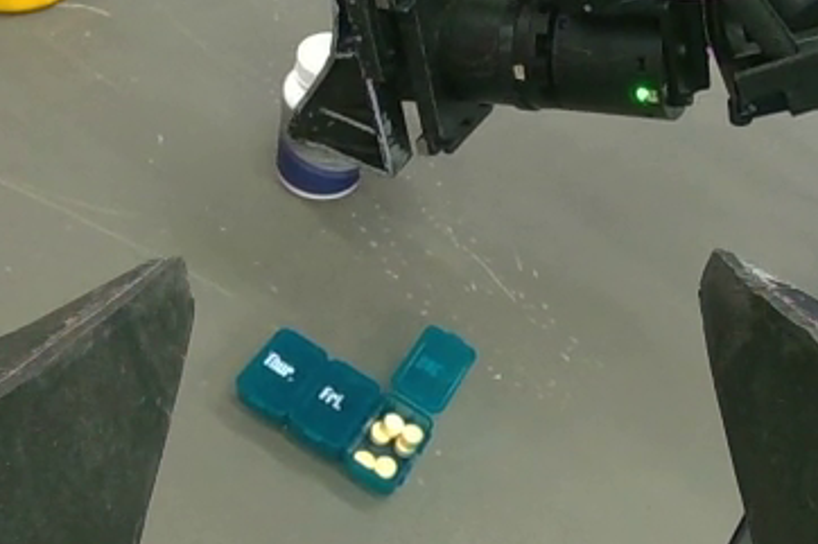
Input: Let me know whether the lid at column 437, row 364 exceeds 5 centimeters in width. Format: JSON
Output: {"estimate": false}
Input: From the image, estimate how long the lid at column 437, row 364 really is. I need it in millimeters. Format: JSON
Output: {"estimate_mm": 38}
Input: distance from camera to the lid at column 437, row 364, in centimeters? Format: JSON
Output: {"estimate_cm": 42.4}
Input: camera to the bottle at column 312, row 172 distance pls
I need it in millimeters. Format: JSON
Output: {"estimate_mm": 497}
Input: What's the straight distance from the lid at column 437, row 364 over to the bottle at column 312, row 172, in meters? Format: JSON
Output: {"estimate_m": 0.136}
